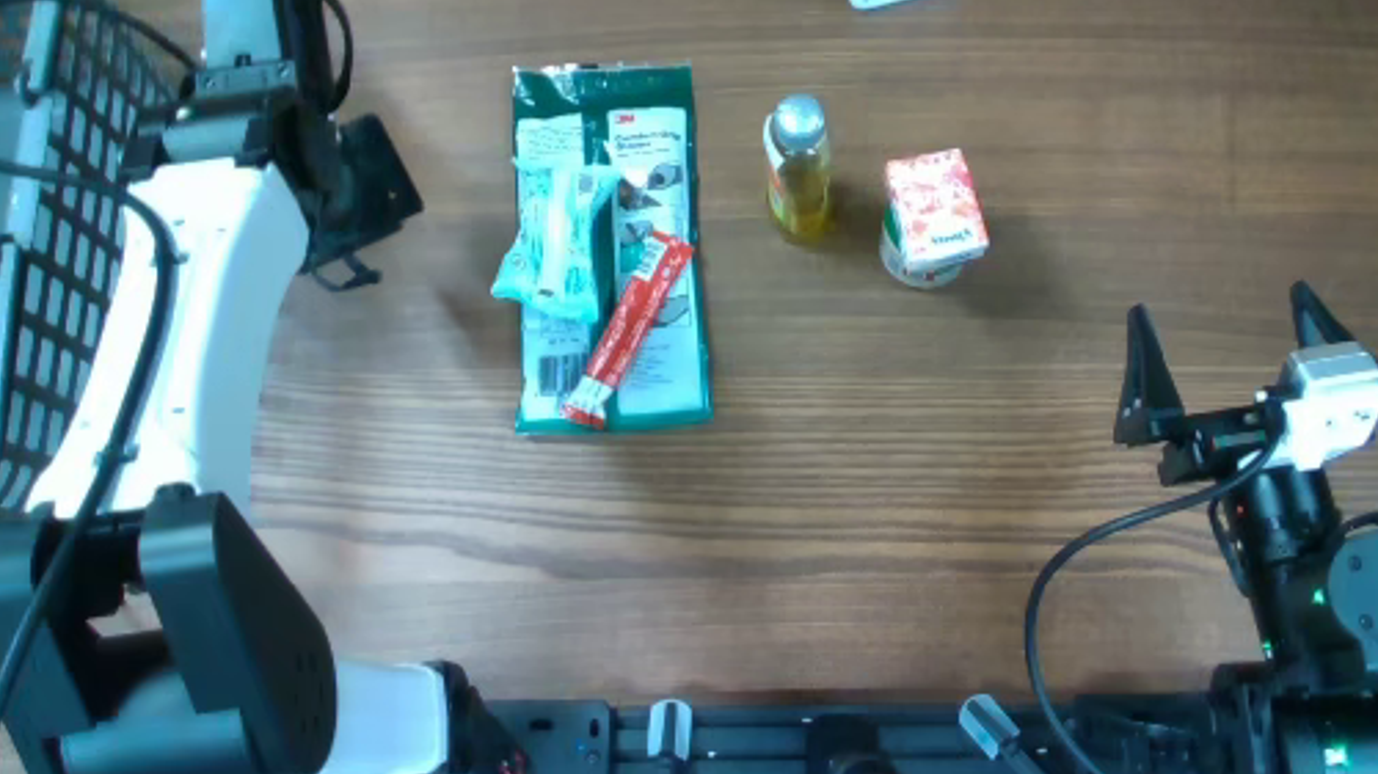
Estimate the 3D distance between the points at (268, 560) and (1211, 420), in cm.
47.5
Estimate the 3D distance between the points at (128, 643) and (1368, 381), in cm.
61.0
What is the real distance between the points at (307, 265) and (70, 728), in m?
0.356
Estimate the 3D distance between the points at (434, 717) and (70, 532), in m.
0.286
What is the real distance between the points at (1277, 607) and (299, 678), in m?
0.482
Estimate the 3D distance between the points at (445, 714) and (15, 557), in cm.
31.5
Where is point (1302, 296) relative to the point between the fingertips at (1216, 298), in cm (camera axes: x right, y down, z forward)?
4.8, -0.2, -0.5
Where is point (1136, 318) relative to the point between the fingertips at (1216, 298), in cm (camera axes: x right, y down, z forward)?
-5.1, 1.1, -1.3
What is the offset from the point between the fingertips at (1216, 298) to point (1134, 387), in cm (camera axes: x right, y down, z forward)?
-5.0, 5.1, -0.6
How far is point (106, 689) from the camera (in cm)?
44.3
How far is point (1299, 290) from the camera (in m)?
0.738
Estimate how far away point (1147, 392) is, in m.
0.689
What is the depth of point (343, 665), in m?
0.574
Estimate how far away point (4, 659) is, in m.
0.418
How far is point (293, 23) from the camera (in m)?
0.644
